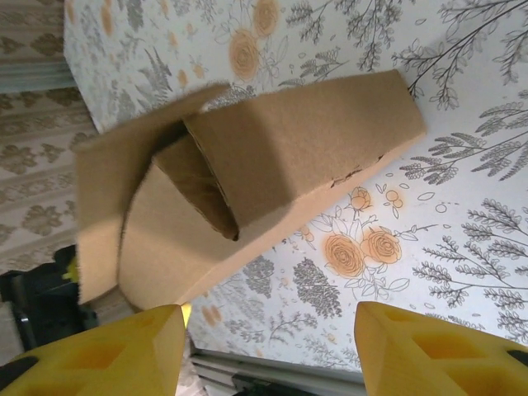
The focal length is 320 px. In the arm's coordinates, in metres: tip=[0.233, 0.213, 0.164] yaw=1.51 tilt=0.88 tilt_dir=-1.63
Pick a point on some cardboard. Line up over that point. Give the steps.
Cardboard: at (262, 162)
Where the gripper would land: (473, 185)
Gap right in the picture ≈ -0.031 m
Gap up in the picture ≈ 0.034 m
Picture right, in the arm's axes = (cos(yaw), sin(yaw)) = (cos(1.51), sin(1.51)) = (0.061, 0.998)
Picture up, in the arm's axes = (-sin(yaw), cos(yaw)) = (-0.998, 0.061)
Move = gap right × picture right + gap up × picture up = -0.031 × (0.061, 0.998) + 0.034 × (-0.998, 0.061) = (-0.036, -0.029) m
Goal = tip + move = (0.233, 0.213) + (-0.036, -0.029) = (0.197, 0.184) m
Distance to move = √((-0.036)² + (-0.029)²) = 0.046 m
Lined up already (within 0.02 m)? 0.046 ≥ 0.02, so no
